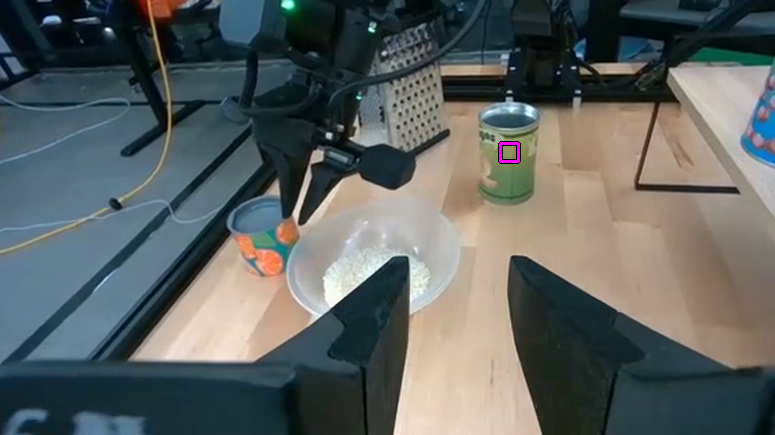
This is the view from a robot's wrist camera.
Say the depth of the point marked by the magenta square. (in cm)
47.2 cm
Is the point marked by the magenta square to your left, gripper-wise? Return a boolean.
false
